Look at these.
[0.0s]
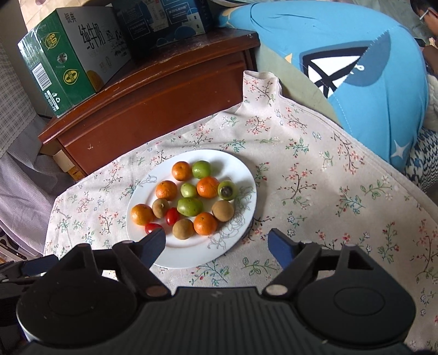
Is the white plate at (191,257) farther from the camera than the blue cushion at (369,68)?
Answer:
yes
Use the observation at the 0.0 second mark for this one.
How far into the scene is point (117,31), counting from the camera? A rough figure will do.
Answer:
403mm
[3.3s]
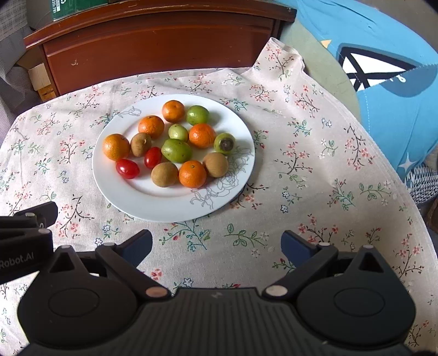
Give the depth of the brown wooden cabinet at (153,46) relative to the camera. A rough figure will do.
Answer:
286mm
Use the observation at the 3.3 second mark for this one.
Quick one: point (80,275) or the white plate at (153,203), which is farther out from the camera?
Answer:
the white plate at (153,203)
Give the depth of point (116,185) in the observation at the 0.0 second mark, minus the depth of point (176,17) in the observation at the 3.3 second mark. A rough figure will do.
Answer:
133mm
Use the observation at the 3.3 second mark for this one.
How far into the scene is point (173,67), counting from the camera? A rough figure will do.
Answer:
335mm
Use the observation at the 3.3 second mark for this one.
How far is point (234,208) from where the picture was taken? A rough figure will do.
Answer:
215mm
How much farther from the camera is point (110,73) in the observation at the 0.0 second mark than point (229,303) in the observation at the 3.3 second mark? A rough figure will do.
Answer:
302mm
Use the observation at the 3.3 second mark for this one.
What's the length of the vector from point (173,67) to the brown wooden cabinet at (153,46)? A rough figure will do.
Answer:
60mm
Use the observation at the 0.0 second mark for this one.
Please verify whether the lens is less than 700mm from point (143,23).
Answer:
yes
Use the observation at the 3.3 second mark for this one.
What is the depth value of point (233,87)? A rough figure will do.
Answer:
336mm
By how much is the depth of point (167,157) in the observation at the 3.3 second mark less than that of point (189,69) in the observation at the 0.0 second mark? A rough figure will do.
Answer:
108mm
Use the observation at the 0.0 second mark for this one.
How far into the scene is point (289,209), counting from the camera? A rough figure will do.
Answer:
250mm
